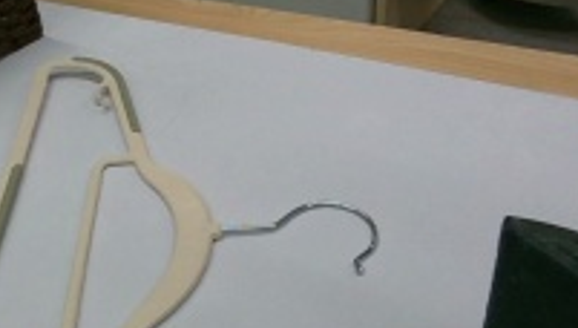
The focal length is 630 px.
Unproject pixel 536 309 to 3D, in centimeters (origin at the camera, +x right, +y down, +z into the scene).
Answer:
(3.3, 2.0, 9.2)

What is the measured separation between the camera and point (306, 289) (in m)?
0.292

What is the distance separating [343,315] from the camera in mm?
279

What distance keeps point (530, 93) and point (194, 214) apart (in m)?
0.224

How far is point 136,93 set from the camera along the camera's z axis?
0.445m

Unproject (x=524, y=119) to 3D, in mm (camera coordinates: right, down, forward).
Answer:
(133, -25, 397)

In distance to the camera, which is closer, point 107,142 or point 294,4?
point 107,142

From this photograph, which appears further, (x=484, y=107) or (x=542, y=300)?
(x=484, y=107)

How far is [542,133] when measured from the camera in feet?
1.265

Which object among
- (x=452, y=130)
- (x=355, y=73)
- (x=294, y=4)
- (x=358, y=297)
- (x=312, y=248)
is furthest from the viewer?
(x=294, y=4)

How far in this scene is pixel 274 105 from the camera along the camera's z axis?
0.424 meters

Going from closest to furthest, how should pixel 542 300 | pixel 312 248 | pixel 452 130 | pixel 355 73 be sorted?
pixel 542 300 → pixel 312 248 → pixel 452 130 → pixel 355 73

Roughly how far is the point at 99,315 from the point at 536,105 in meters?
0.286

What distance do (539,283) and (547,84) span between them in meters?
0.406

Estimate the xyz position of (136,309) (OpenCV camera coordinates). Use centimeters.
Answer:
(-7.0, 6.7, 27.8)

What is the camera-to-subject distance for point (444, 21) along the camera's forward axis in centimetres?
192.3

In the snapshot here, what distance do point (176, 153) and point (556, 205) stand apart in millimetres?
204

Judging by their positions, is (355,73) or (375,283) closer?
(375,283)

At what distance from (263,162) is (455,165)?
4.11 inches

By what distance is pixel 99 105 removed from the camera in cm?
43.2

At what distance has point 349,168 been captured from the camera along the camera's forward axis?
14.36 inches

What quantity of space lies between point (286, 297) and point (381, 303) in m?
0.041

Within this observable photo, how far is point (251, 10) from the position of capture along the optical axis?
60.3 cm
